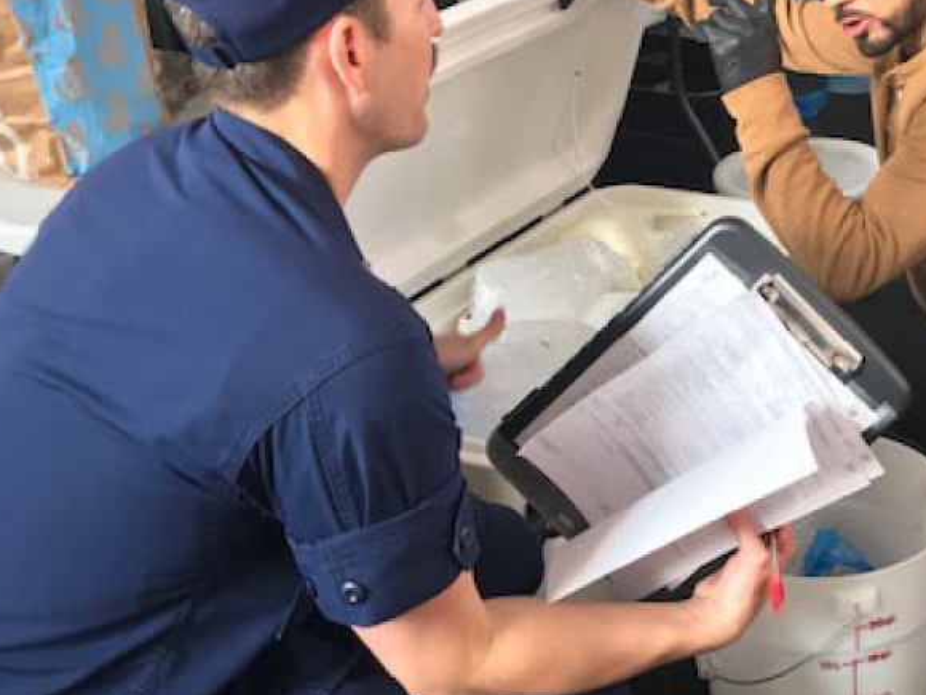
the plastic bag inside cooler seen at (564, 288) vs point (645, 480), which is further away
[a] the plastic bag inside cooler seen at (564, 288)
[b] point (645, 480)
a
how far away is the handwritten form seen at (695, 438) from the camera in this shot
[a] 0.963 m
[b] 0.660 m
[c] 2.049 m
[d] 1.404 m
c
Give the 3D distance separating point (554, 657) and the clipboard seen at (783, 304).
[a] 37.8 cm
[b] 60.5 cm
a
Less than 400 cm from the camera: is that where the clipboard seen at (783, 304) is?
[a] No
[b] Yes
b
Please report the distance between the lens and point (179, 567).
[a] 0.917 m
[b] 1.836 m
b
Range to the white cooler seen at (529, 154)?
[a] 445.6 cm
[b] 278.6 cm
b
